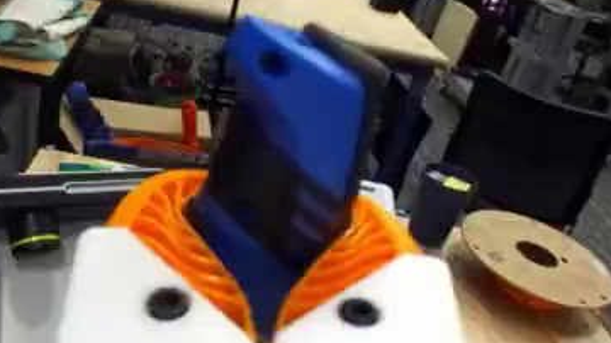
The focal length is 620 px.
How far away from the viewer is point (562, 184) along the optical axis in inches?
72.36

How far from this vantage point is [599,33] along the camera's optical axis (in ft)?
12.701

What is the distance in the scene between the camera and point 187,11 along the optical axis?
211.2 cm

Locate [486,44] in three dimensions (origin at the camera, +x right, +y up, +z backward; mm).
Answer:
(1217, 865, -4325)

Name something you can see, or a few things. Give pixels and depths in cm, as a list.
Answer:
- screwdriver (285, 165): 16.9 cm

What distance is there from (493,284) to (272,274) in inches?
29.02

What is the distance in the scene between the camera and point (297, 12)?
2.212m

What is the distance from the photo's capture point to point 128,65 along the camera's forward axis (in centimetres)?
247.0

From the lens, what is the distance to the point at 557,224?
6.173 feet

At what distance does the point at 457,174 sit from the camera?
0.901 metres

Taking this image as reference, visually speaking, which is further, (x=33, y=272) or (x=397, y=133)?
(x=397, y=133)

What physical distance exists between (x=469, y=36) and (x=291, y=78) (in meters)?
3.836

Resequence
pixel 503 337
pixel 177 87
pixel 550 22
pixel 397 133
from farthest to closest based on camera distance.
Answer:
1. pixel 550 22
2. pixel 177 87
3. pixel 397 133
4. pixel 503 337

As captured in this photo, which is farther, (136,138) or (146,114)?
(146,114)

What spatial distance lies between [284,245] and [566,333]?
2.480ft

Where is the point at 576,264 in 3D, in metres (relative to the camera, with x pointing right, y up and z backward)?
(0.359, -0.123, -0.880)

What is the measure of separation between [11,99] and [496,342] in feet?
3.784

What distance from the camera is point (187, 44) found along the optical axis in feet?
9.634
